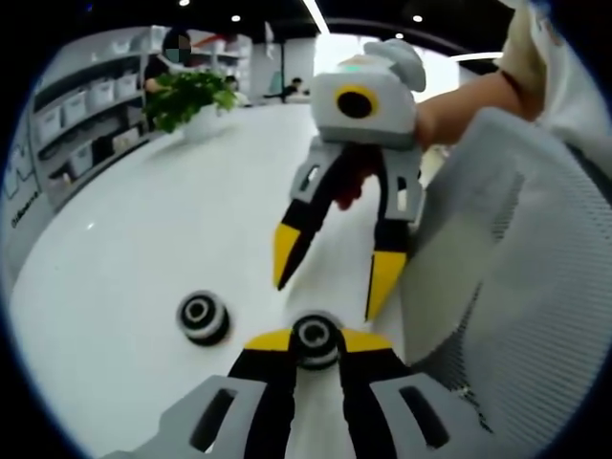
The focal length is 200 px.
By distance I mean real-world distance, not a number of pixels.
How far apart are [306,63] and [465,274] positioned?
5151mm

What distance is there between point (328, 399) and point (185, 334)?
4.37 inches

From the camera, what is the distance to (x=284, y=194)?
29.1cm

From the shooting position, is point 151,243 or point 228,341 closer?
point 228,341

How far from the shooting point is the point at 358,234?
22.7cm

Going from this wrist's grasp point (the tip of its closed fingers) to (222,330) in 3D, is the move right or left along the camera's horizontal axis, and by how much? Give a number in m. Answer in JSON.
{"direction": "left", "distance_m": 0.072}

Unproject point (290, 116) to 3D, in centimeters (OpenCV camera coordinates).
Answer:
(-11.1, -58.8, 88.1)

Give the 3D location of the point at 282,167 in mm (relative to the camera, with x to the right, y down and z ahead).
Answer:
(-57, -127, 367)

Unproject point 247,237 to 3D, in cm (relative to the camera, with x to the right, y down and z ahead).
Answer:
(-7.3, 0.3, 22.1)

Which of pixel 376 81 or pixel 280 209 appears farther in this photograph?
pixel 280 209

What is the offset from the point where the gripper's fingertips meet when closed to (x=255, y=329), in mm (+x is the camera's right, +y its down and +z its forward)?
(-48, 15, 27)

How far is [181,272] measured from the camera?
0.590ft

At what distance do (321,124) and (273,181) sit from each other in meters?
0.202

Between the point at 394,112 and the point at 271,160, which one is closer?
the point at 394,112

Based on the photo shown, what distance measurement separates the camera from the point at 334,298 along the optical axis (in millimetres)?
166

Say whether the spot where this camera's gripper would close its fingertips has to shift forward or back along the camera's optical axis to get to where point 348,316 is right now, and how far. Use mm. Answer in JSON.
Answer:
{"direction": "forward", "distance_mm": 37}

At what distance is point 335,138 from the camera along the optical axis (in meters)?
0.150

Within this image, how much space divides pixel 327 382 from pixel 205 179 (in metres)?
0.377

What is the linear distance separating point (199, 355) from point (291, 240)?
118 millimetres

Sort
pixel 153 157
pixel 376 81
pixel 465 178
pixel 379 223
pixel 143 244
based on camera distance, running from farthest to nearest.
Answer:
pixel 153 157
pixel 143 244
pixel 465 178
pixel 379 223
pixel 376 81

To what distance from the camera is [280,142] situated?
1.636ft

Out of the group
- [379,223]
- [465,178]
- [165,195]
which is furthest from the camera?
[165,195]

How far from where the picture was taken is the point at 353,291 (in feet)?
0.563

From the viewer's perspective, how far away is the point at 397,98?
97 millimetres

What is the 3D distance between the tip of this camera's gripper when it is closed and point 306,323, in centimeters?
1.5

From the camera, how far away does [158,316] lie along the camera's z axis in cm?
13.8

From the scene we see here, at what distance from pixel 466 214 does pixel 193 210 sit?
13.47 inches
